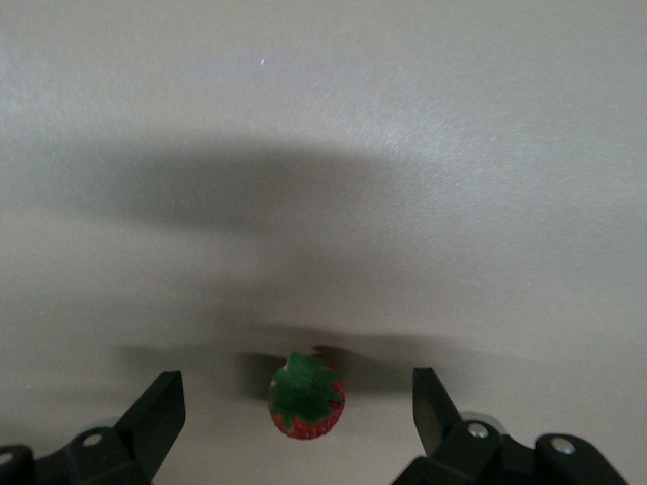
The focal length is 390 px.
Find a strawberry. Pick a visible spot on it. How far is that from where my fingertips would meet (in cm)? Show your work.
Where the fingertips would meet: at (300, 386), depth ≈ 16.4 cm
Strawberry: at (306, 389), depth ≈ 14.9 cm
Ahead = object depth − fingertip depth = 14.9 − 16.4 = -1.5 cm
Right of the fingertips ≈ 0.3 cm
Down from the fingertips ≈ -0.4 cm
Total distance = √(ahead² + right² + down²) = √((-1.5)² + 0.3² + (-0.4)²) = 1.6 cm
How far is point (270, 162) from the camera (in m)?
0.153
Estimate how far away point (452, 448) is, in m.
0.102
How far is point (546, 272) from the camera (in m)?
0.157
